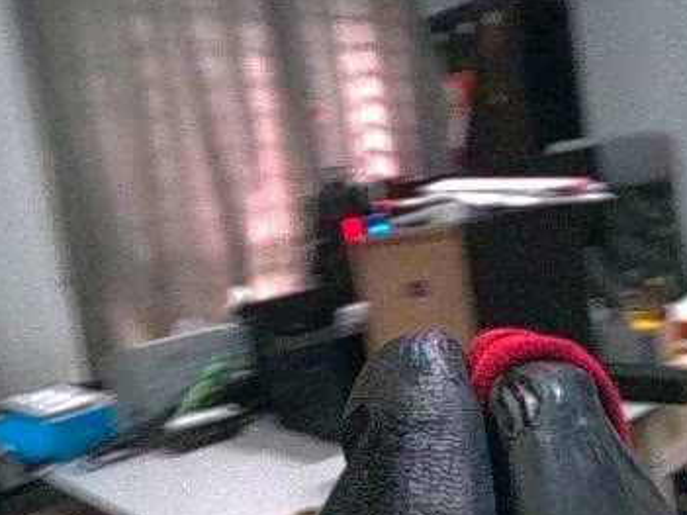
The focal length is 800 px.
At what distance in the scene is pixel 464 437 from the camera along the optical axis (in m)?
0.070

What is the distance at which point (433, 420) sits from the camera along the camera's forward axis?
7.2cm

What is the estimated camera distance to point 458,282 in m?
1.041

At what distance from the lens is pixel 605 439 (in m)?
0.071

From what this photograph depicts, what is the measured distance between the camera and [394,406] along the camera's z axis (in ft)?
0.246

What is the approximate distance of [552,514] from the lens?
0.062 m

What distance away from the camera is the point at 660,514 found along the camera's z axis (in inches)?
2.44

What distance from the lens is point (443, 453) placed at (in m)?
0.068
